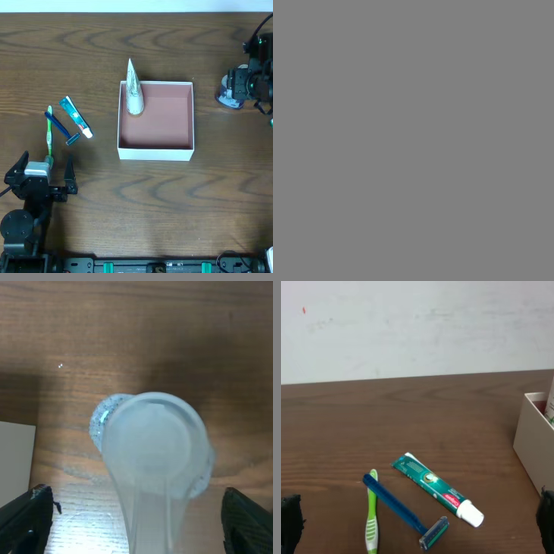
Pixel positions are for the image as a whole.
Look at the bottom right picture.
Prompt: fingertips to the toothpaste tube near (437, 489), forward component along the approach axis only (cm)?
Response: Roughly 15.2 centimetres ahead of the tips.

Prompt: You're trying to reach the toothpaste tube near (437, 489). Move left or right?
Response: Right, I think.

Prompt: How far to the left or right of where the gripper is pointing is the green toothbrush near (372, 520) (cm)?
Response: Close to 4.4 centimetres to the left.

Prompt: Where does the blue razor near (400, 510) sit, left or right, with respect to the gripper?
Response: Confirmed: left.

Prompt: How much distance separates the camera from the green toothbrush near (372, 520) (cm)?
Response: About 25.8 centimetres.

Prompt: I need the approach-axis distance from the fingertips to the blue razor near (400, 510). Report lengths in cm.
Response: Approx. 12.9 centimetres.

